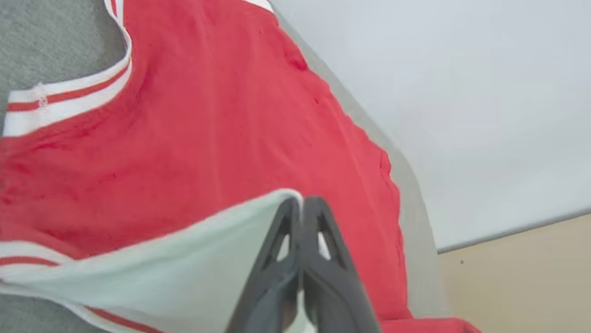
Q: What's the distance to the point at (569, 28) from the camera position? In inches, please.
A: approximately 30.2in
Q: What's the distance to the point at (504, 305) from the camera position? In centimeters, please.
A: approximately 129.8cm
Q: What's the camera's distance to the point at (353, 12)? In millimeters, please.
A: approximately 703mm
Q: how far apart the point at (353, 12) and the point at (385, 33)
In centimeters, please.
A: approximately 8.0cm
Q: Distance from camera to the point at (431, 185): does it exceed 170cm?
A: no
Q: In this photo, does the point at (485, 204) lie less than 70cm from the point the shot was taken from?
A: no
